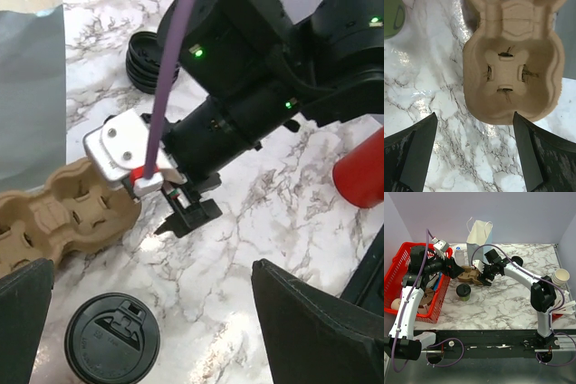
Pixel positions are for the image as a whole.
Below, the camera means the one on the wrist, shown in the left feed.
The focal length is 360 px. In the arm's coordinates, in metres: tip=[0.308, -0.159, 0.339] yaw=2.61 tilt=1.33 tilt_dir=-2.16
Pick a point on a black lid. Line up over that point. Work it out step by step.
Black lid: pixel (111, 341)
Where the gripper would land: (103, 335)
Gap right in the image ≈ 0.008 m
Gap up in the image ≈ -0.004 m
Image right, in the arm's axes = (cos(yaw), sin(yaw)) = (cos(2.61), sin(2.61)) = (-0.862, 0.507)
Image up, in the arm's axes = (-sin(yaw), cos(yaw)) = (-0.507, -0.862)
Move = gap right × image right + gap up × image up = 0.008 × (-0.862, 0.507) + (-0.004) × (-0.507, -0.862) = (-0.005, 0.008) m
Goal = tip + move = (0.308, -0.159) + (-0.005, 0.008) = (0.303, -0.151) m
Distance to move = √((-0.005)² + 0.008²) = 0.009 m
Lined up before the move (within 0.02 m)? 0.009 < 0.02, so yes
